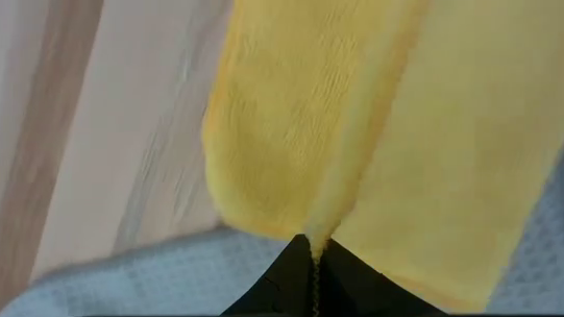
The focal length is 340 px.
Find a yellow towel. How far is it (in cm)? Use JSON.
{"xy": [395, 103], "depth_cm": 15.2}
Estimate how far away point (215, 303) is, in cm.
19.5
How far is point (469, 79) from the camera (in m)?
0.145
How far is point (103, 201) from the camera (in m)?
0.191
